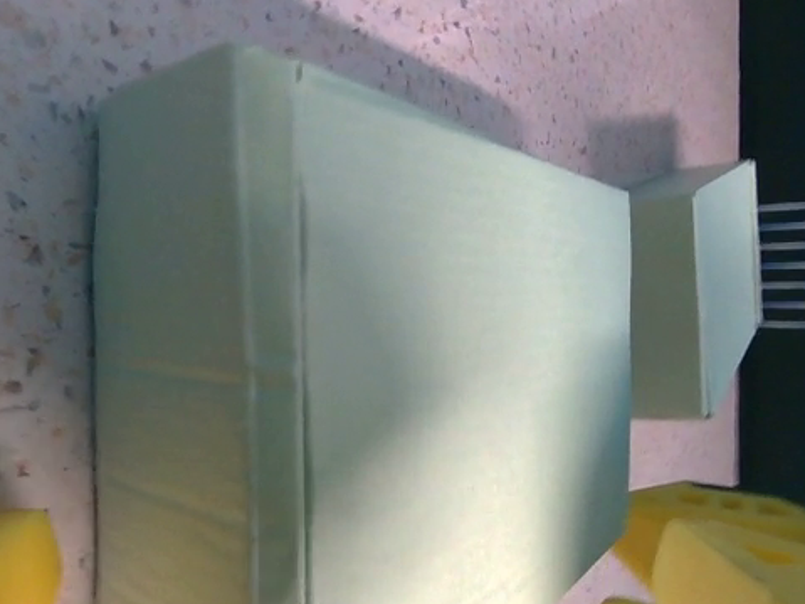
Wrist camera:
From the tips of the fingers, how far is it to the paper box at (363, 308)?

about 0.035 metres

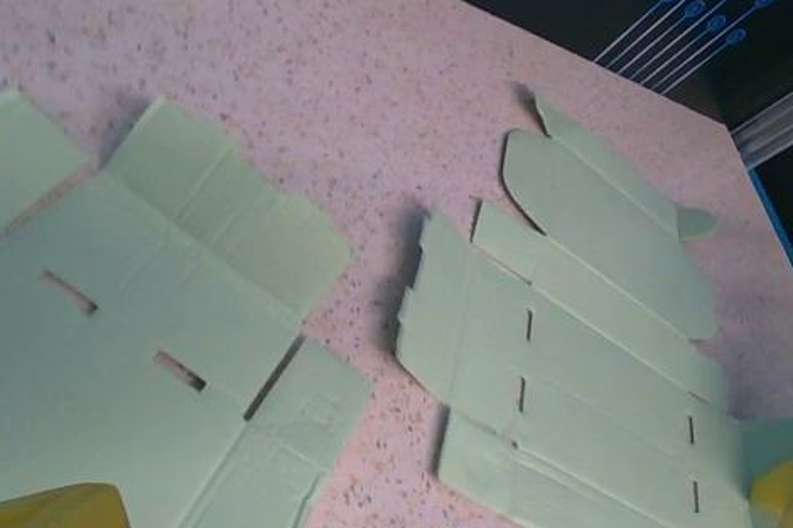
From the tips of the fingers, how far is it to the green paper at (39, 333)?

about 0.179 metres

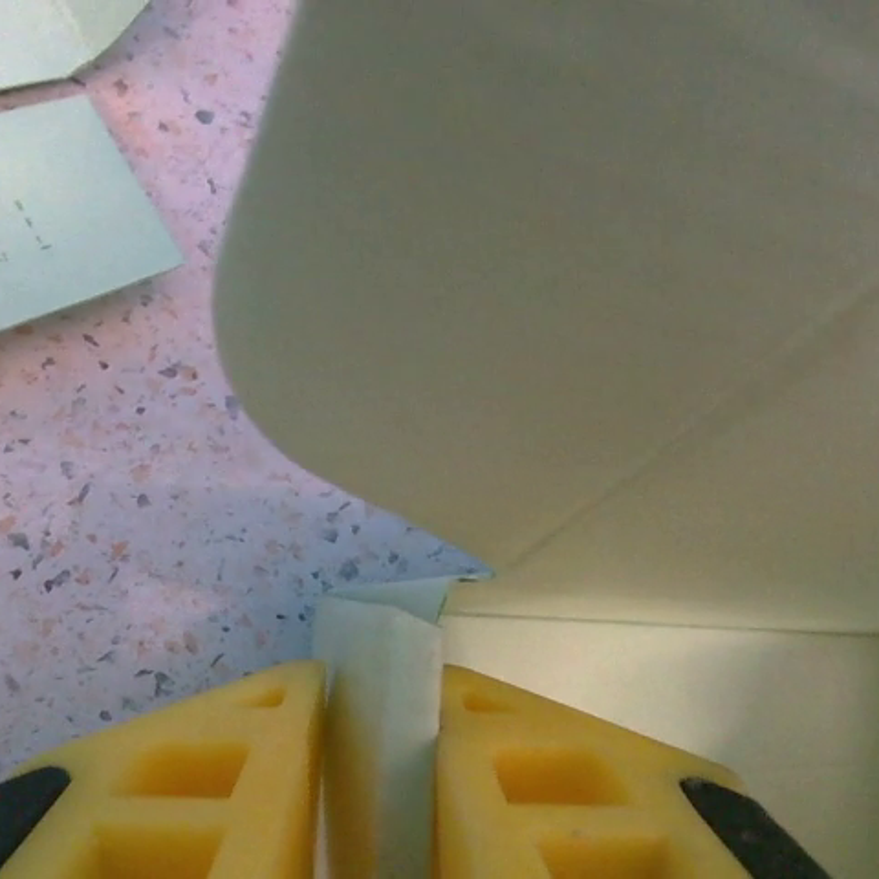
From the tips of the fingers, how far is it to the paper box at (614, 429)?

about 0.048 metres

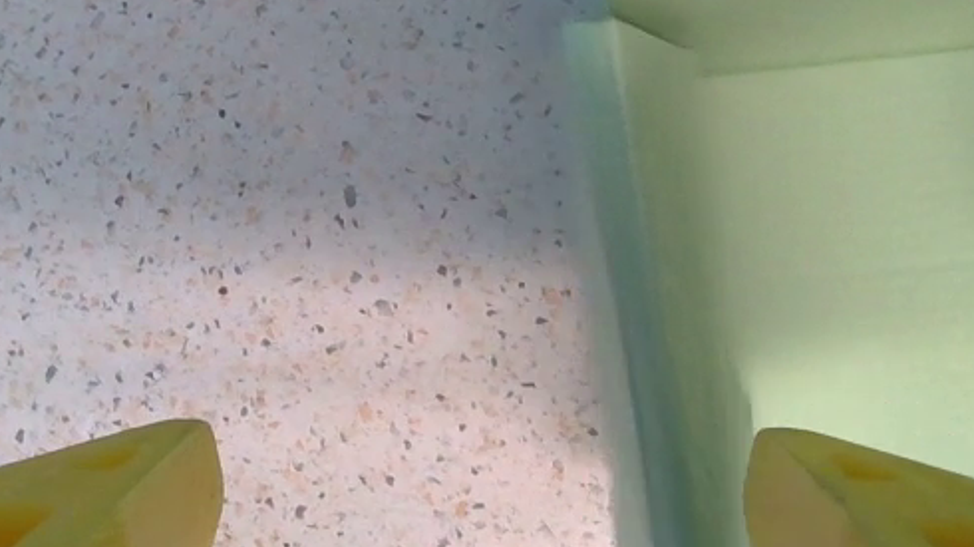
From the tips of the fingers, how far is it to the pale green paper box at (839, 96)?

about 0.124 metres

